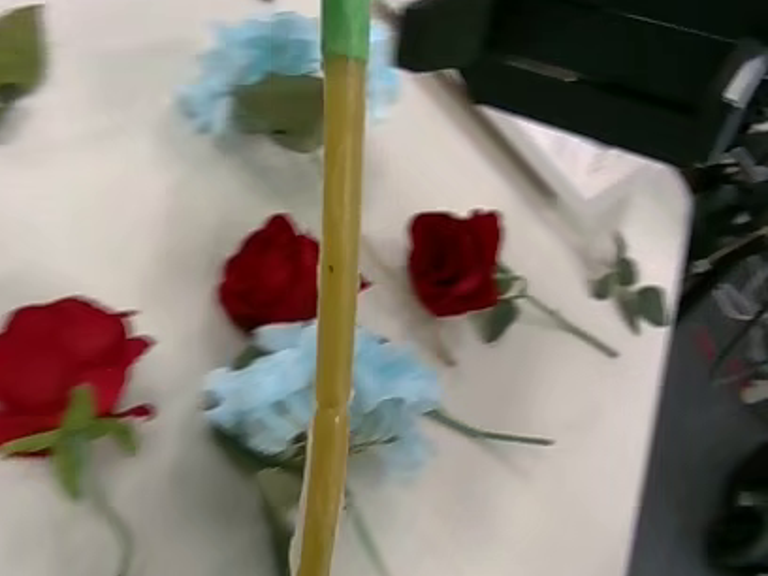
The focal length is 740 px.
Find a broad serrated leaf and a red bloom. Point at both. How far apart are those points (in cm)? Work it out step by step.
Broad serrated leaf: at (650, 304), depth ≈ 86.4 cm
Red bloom: at (34, 368), depth ≈ 34.1 cm
Difference across the image ≈ 53.3 cm
Depth difference = 86.4 - 34.1 = 52.3 cm
Straight-line distance = √(difference across the image² + depth difference²) = √(53.3² + 52.3²) = 74.7 cm
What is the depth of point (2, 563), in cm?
35.3
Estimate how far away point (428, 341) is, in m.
0.609
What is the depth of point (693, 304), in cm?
134.4
